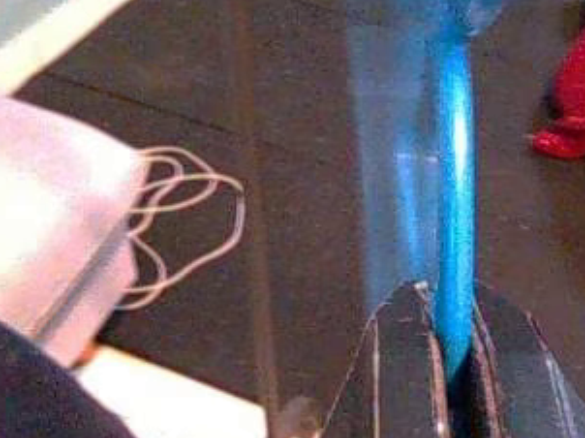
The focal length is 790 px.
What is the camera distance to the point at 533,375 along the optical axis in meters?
0.08

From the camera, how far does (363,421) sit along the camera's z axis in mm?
77

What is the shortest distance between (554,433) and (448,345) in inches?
0.62

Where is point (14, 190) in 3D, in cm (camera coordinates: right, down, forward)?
(-27.5, -2.9, 81.4)

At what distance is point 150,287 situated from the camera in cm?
117.4

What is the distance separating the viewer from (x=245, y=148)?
1.928ft

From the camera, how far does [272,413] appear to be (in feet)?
2.71

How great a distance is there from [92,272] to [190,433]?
26.0cm

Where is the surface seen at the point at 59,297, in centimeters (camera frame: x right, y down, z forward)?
(-22.7, 7.6, 79.9)

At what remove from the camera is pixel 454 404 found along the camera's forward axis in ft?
0.28

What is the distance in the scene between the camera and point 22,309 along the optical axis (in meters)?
0.76

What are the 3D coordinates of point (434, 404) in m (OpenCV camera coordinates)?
(0.014, 0.018, 0.076)

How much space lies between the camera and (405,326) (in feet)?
0.29

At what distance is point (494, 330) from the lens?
8.6 centimetres
